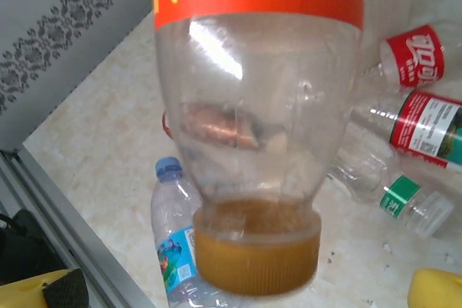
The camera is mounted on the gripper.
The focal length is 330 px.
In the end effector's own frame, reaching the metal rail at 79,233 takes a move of 23.3 cm to the left, 21.9 cm down and 30.2 cm forward.
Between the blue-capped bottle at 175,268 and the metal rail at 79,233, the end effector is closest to the blue-capped bottle.
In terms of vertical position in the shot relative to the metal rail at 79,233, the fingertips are further down.
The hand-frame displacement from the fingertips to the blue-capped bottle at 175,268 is 6.5 cm to the left, 14.5 cm down and 15.9 cm forward.
